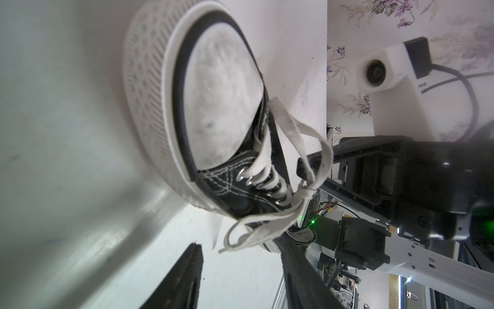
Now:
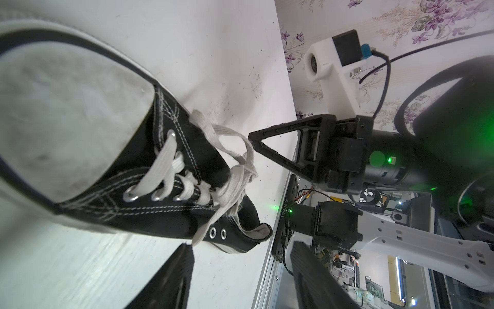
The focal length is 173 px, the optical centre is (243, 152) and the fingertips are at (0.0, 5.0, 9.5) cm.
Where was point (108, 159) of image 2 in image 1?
[241, 137]
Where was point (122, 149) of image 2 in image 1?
[247, 130]
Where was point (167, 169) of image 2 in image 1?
[268, 156]
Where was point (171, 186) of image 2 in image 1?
[268, 173]
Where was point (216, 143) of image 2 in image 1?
[294, 140]
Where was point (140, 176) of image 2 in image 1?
[253, 158]
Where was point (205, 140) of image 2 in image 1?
[277, 135]
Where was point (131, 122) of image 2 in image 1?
[253, 107]
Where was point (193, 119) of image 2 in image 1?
[275, 113]
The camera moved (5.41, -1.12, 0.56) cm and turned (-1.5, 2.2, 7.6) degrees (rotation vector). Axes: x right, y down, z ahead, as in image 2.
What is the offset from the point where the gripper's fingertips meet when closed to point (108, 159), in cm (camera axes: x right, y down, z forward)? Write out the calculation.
Same point in image 1: (241, 137)
Lens distortion: small
Without the rotation = (241, 137) rotated by (1.5, -2.2, -7.6) degrees = (232, 133)
Disparity in x = 232 − 108 = 124 px
Pixels from centre = 232 − 243 = -11 px
Depth = (focal length × move right − pixels from centre × move ahead) / disparity = (173 × 5.41 − (-11) × 0.56) / 124 = (935.93 − (-6.16)) / 124 = 942.09 / 124 = 7.6 cm
Right of the camera = (x − centre x) × depth / focal length = (108 − 243) × 7.6 / 173 = -5.9 cm
Down from the camera = (y − centre y) × depth / focal length = (159 − 152) × 7.6 / 173 = 0.3 cm
Offset = (right, down, depth) − fingertips = (-5.9, 0.3, 7.6) − (0.0, 5.0, 9.5) = (-5.9, -4.7, -1.9) cm
Between the fingers? no
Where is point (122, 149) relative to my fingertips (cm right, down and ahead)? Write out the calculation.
Same point in image 1: (247, 130)
Lens distortion: small
Without the rotation = (247, 130) rotated by (1.5, -2.2, -7.6) degrees = (237, 125)
Disparity in x = 237 − 122 = 115 px
Pixels from centre = 237 − 243 = -6 px
Depth = (focal length × move right − pixels from centre × move ahead) / disparity = (173 × 5.41 − (-6) × 0.56) / 115 = (935.93 − (-3.36)) / 115 = 939.29 / 115 = 8.2 cm
Right of the camera = (x − centre x) × depth / focal length = (122 − 243) × 8.2 / 173 = -5.7 cm
Down from the camera = (y − centre y) × depth / focal length = (149 − 152) × 8.2 / 173 = -0.1 cm
Offset = (right, down, depth) − fingertips = (-5.7, -0.1, 8.2) − (0.0, 5.0, 9.5) = (-5.7, -5.1, -1.3) cm
Between the fingers? no
